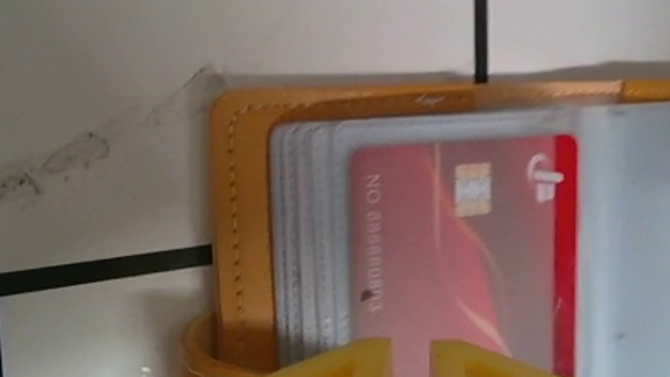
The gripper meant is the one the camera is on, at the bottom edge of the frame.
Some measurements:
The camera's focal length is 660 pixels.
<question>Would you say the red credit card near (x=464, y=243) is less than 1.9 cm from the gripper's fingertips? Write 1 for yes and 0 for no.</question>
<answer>0</answer>
